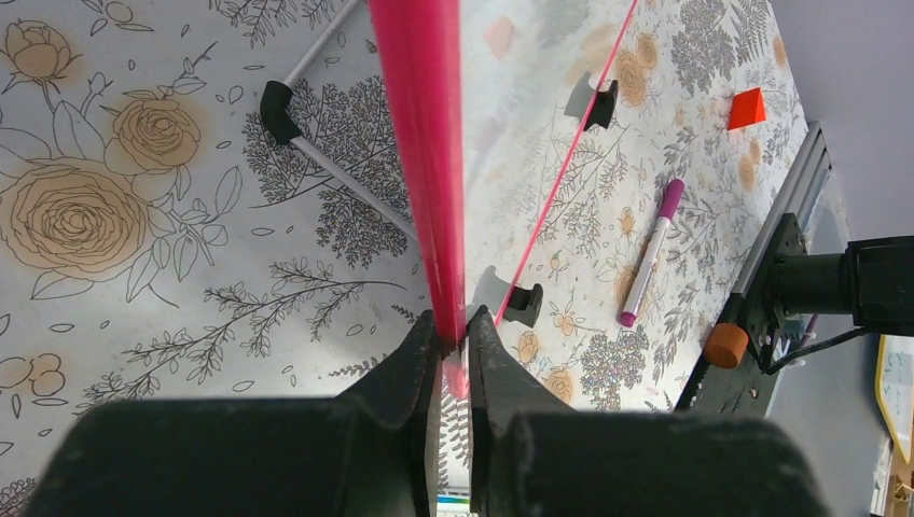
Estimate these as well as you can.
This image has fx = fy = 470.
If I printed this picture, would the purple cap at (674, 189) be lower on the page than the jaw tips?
no

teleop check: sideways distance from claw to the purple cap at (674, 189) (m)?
right by 0.18 m

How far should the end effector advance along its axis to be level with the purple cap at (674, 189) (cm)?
approx. 21 cm

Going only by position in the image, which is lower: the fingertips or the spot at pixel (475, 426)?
the spot at pixel (475, 426)

